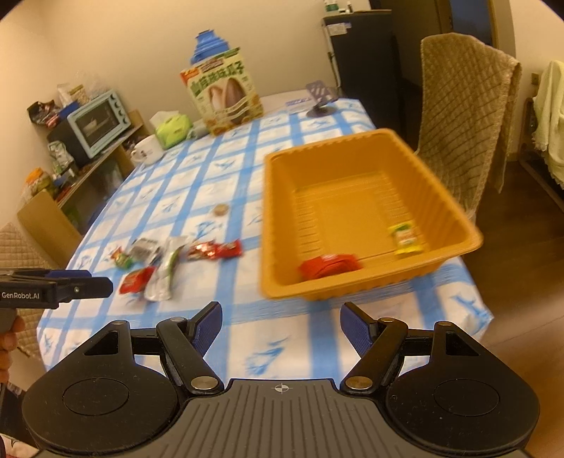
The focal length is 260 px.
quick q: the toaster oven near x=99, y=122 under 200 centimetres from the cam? yep
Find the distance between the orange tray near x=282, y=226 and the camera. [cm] 33 centimetres
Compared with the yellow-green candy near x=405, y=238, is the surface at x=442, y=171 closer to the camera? nope
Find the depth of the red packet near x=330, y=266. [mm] 277 millimetres
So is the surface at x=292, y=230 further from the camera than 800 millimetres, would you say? nope
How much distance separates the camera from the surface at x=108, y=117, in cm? 123 centimetres
